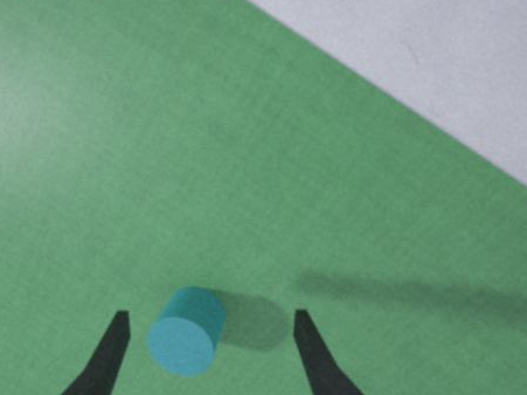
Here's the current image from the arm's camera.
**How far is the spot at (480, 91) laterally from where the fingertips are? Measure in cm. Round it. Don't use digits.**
Right by ten centimetres

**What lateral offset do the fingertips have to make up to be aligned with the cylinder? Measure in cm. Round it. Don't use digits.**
Left by one centimetre

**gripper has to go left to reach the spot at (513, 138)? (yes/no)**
No

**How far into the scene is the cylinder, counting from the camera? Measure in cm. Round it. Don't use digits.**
Fifteen centimetres

